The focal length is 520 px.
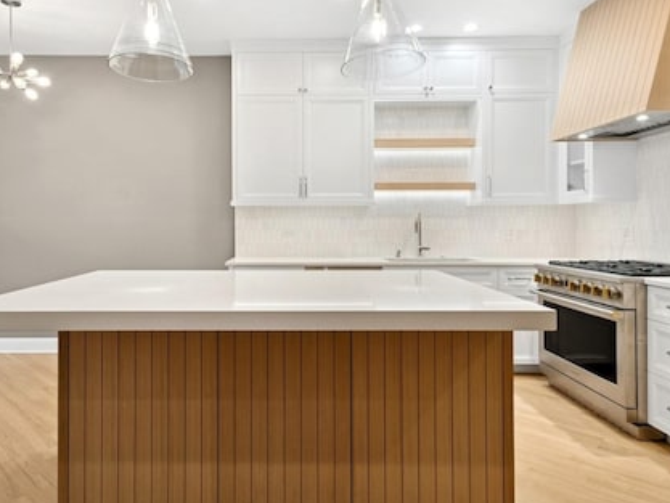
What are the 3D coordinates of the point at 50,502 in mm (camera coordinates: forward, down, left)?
(2199, 1091, 1242)

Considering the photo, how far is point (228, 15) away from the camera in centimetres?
388

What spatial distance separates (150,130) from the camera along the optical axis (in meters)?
4.81

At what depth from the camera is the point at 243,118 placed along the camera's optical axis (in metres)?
4.35

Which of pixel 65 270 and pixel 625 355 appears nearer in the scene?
pixel 625 355

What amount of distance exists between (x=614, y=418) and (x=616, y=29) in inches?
97.7

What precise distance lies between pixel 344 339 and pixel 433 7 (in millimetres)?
3020

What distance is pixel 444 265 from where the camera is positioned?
4168 mm

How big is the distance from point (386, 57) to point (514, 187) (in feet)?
8.48

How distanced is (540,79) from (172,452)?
415 cm

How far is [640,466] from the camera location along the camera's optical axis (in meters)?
2.73

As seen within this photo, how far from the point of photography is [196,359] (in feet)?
6.04

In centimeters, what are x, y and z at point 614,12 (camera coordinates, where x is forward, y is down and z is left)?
(354, -161, -187)

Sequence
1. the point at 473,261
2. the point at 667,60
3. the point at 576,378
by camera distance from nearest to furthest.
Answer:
the point at 667,60 < the point at 576,378 < the point at 473,261

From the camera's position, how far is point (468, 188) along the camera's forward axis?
4504 mm

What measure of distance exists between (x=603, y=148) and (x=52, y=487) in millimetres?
4079

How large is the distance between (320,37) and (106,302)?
3.46m

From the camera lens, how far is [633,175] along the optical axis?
3925mm

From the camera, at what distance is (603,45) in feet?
11.8

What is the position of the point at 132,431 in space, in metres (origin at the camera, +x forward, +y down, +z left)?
(1.84, 0.65, 0.74)

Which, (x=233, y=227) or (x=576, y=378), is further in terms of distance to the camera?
(x=233, y=227)

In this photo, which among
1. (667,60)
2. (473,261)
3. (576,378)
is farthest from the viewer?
(473,261)

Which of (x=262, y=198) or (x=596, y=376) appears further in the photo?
(x=262, y=198)
